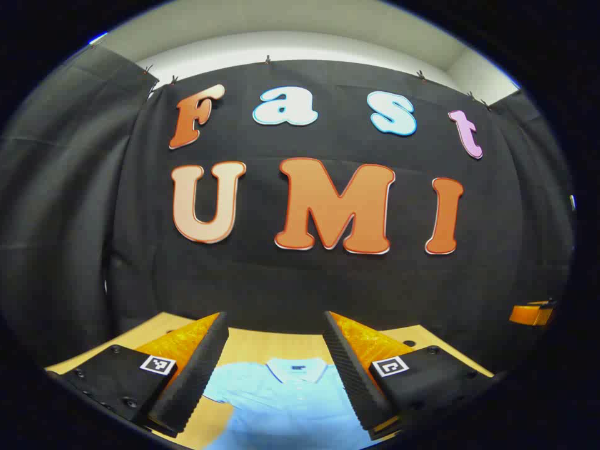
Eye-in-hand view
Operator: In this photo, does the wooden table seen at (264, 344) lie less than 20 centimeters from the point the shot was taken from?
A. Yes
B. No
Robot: B.
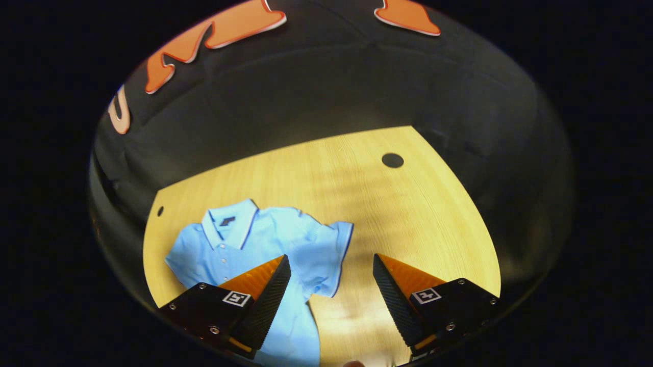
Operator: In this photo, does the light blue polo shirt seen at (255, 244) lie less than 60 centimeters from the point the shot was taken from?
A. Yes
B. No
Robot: A.
